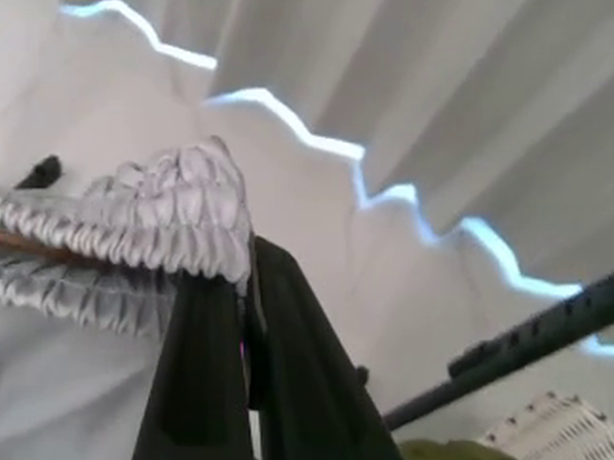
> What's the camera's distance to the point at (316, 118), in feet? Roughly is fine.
~5 feet
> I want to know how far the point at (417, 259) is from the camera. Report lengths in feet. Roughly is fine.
~5 feet
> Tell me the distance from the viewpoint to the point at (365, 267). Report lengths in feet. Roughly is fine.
~4 feet
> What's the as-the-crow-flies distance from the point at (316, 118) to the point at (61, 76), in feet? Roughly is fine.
~2 feet
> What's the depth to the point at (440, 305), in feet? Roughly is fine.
~4 feet
